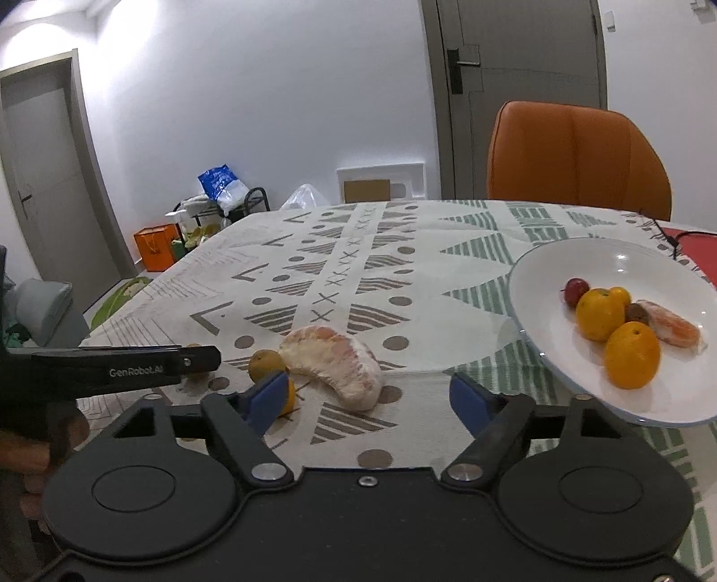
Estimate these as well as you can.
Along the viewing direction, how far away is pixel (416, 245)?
35.8 centimetres
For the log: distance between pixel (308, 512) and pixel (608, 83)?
185.2 centimetres
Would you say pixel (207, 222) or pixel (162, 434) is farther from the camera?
pixel (207, 222)
